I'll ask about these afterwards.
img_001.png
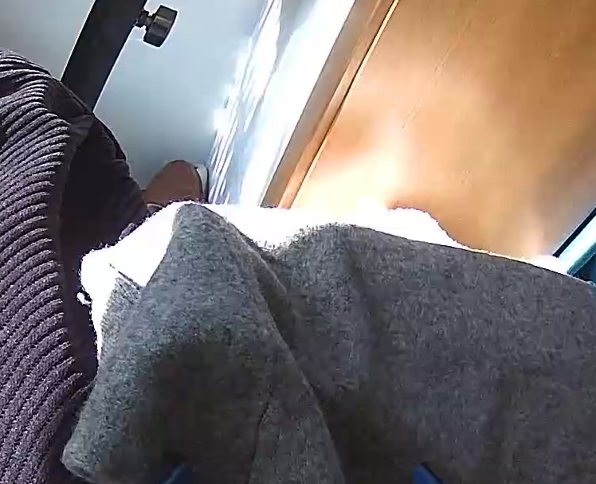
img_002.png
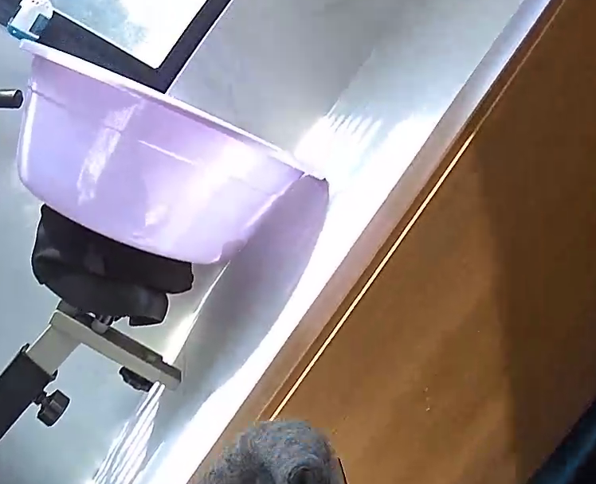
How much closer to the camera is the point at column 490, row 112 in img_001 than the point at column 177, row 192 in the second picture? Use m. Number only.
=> 0.148
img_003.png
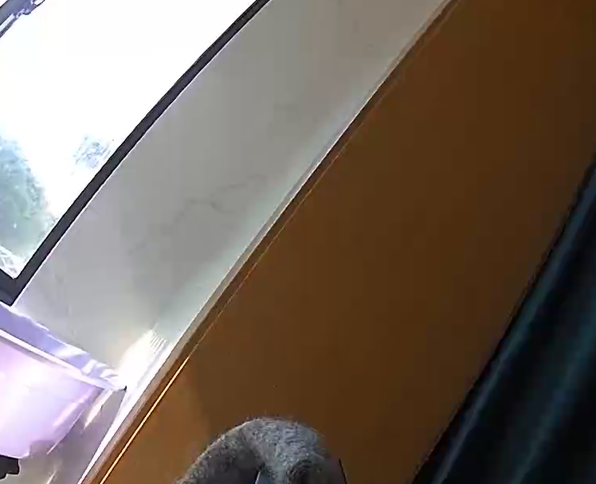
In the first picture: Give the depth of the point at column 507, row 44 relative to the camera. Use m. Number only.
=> 0.432
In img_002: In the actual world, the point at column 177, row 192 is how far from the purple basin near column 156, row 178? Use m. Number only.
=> 0.028
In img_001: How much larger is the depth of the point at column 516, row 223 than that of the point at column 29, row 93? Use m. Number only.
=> 0.322
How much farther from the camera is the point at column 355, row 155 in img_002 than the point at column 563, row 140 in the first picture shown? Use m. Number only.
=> 0.212
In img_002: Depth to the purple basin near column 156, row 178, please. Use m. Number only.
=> 0.618
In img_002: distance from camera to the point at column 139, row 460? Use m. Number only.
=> 0.834
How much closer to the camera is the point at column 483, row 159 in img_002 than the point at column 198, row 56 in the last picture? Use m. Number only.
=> 0.829
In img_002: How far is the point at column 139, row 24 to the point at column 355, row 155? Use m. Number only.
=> 0.596
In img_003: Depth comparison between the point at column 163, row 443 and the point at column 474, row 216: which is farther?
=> point at column 474, row 216
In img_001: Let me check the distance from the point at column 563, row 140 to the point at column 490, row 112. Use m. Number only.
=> 0.085
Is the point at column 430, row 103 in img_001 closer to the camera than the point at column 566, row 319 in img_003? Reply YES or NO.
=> YES.
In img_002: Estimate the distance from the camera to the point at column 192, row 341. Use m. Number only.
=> 0.976
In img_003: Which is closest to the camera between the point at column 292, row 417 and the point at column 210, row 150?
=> point at column 292, row 417
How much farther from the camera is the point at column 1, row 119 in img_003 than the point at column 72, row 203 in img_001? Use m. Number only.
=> 0.961
